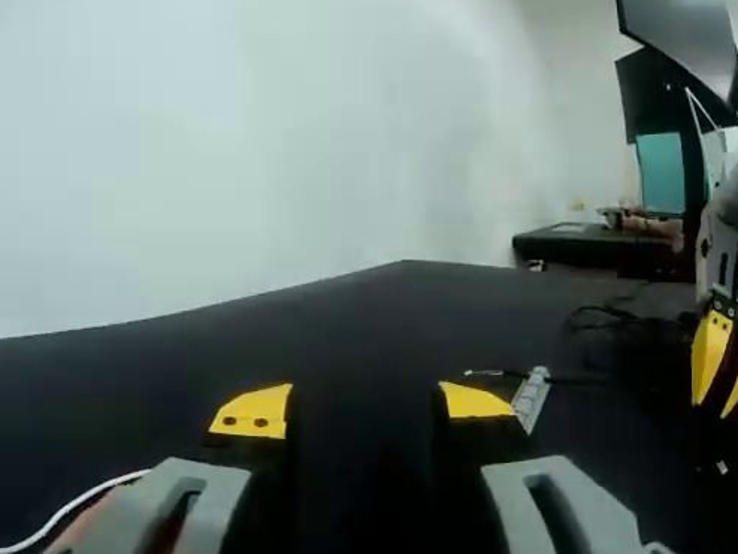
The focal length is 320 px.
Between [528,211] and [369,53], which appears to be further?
[528,211]

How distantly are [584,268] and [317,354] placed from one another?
3.922 ft

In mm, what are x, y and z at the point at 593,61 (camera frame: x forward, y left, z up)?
(1320, -1521, 1370)

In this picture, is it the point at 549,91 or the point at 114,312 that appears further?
the point at 549,91

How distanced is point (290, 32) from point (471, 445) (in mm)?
618

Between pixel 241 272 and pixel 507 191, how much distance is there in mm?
997

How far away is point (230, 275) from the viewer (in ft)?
1.45

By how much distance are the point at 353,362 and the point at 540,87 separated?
6.189 feet

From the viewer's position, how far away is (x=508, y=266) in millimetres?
1159

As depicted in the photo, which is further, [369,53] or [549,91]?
[549,91]

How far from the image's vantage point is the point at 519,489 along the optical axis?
5.2 centimetres

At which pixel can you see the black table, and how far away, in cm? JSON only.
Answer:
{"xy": [100, 353], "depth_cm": 23.0}

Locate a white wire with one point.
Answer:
(41, 535)

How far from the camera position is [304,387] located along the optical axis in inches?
8.57

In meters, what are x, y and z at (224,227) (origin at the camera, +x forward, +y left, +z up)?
(0.425, 0.211, 0.069)

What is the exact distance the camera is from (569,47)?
137.2cm

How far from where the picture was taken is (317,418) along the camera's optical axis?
0.593ft

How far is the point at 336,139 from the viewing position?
0.54 meters

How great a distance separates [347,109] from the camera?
54.6 cm

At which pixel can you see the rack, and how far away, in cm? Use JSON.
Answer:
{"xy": [531, 397], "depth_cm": 17.7}
